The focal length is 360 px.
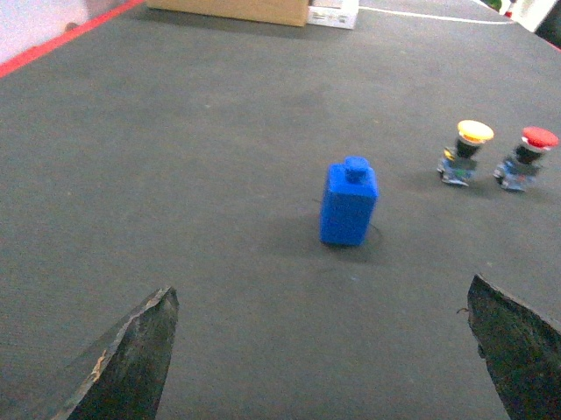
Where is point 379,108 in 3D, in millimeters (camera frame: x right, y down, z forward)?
(167, -201, 645)

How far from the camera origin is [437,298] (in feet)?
1.102

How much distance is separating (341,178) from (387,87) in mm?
474

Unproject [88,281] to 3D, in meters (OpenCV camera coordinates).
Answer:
(-0.180, 0.056, 0.318)

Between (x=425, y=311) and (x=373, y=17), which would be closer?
(x=425, y=311)

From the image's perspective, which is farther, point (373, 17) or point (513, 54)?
point (373, 17)

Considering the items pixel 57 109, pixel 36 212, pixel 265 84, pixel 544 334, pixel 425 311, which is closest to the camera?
pixel 544 334

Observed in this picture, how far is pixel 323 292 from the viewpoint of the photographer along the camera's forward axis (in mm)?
330

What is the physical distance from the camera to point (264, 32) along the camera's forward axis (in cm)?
92.9

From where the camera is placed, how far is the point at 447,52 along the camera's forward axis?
37.24 inches

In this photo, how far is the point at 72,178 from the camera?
1.386 ft

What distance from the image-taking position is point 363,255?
0.369m

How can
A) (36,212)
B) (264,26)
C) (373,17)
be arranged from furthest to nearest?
(373,17), (264,26), (36,212)

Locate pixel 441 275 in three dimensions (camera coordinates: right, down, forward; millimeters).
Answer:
(154, 57, 357)

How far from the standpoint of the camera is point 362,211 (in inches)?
13.44

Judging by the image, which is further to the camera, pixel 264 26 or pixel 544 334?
pixel 264 26

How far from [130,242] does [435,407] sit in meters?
0.307

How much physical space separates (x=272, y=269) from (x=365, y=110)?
1.332 ft

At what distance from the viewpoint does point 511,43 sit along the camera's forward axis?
42.01 inches

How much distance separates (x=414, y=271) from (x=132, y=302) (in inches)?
10.51

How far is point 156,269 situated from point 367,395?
0.700ft

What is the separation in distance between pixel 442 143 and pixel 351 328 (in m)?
0.383

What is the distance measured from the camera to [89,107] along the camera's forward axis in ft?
1.835
